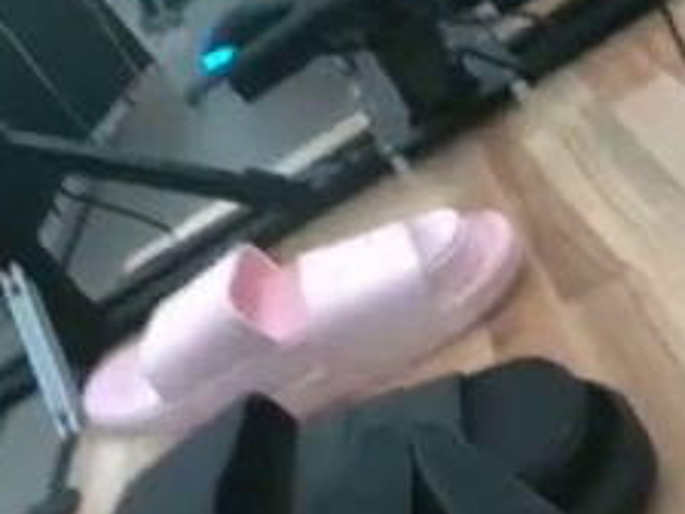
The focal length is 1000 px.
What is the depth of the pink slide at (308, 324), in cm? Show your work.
Physical size: about 25.2 cm
Opposite edges: (102, 365), (513, 284)
Size in the image = sqrt((513 - 102)^2 + (365 - 284)^2) = 419 px
Depth = focal length * physical size / size in the image = 1000 * 25.2 / 419 = 60.1 cm
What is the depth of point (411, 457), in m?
0.095
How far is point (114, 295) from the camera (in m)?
0.879
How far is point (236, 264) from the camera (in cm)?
58.1
